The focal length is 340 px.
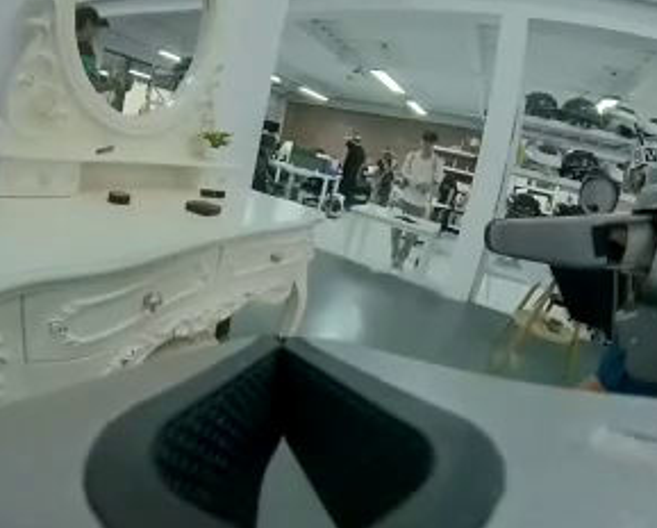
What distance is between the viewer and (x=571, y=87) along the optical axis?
3.231 m

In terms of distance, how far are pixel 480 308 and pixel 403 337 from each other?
1137 millimetres

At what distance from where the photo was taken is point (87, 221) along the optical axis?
1.663 feet

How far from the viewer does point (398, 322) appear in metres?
2.425

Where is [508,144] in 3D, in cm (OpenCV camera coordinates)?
(142.7, -85.5, 246.9)

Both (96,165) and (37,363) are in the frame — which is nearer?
(37,363)

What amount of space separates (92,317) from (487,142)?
9.268ft

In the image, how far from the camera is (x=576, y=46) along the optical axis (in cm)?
248.1

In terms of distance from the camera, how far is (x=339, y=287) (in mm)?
2757

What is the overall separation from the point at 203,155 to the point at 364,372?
3.449 ft

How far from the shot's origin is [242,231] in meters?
0.743

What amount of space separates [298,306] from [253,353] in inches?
44.58

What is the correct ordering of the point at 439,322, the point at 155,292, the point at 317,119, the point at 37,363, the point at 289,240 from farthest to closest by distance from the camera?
1. the point at 317,119
2. the point at 439,322
3. the point at 289,240
4. the point at 155,292
5. the point at 37,363

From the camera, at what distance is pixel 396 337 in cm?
220.6

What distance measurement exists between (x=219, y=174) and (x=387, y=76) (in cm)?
394.8

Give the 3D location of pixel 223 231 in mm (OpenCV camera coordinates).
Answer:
(-217, -64, 696)

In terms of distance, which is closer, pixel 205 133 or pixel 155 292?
pixel 155 292

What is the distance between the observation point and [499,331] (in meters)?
2.617

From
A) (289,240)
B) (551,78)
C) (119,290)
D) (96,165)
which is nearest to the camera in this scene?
(119,290)

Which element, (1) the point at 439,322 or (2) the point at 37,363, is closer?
(2) the point at 37,363

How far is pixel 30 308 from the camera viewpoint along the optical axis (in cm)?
34.0

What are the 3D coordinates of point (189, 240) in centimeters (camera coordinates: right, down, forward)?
(-25.0, -3.6, 59.5)

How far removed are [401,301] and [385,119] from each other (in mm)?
2924
